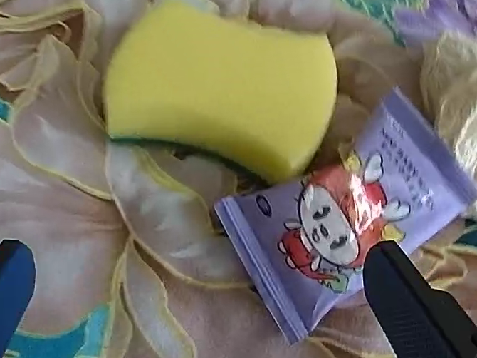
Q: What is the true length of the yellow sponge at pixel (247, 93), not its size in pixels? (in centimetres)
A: roughly 9.7 centimetres
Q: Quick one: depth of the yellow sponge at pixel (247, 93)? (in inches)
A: roughly 7.1 inches
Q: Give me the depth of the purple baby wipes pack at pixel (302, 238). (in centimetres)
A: roughly 15.5 centimetres
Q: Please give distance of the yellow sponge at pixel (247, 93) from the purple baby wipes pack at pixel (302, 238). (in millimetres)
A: roughly 63 millimetres
